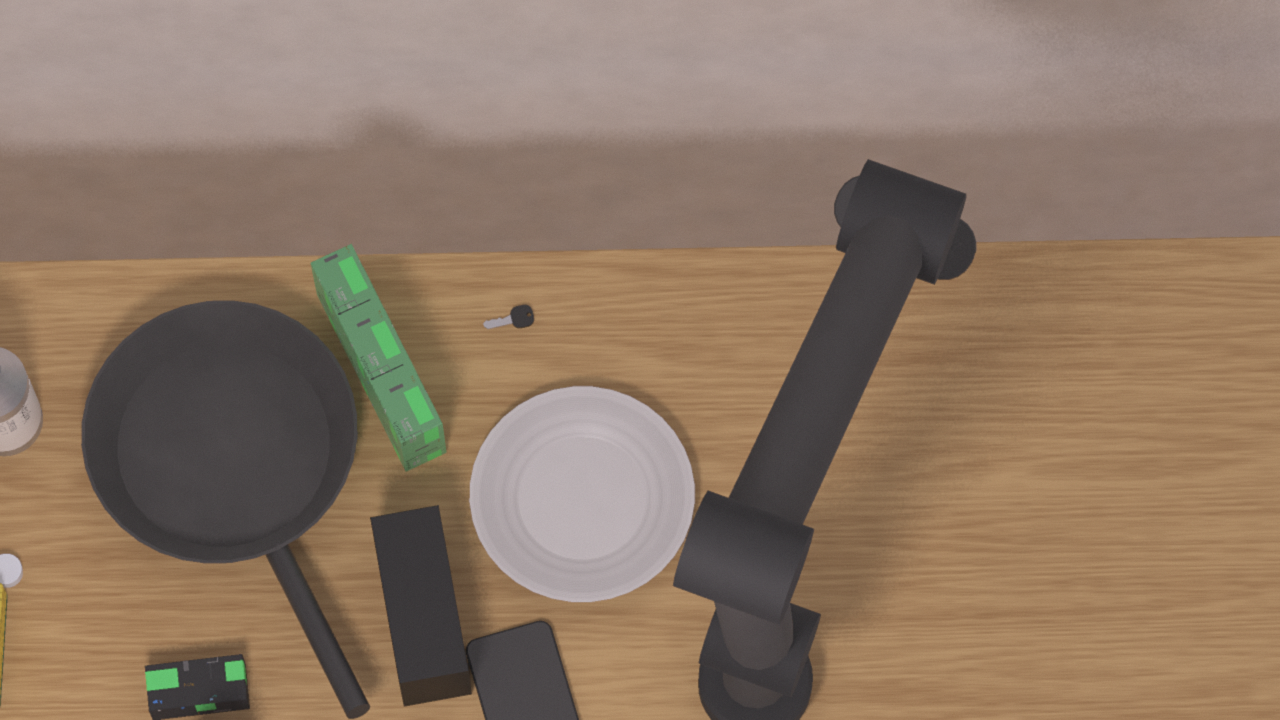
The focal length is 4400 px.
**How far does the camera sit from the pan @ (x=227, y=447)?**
about 3.85 m

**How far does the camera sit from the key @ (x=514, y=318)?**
about 3.89 m

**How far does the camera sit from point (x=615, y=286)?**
about 3.91 m

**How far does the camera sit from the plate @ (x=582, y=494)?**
about 3.84 m

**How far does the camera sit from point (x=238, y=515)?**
about 3.83 m

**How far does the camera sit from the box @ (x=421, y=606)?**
about 3.73 m

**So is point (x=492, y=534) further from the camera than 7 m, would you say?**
no

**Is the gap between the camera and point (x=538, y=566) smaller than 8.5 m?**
yes

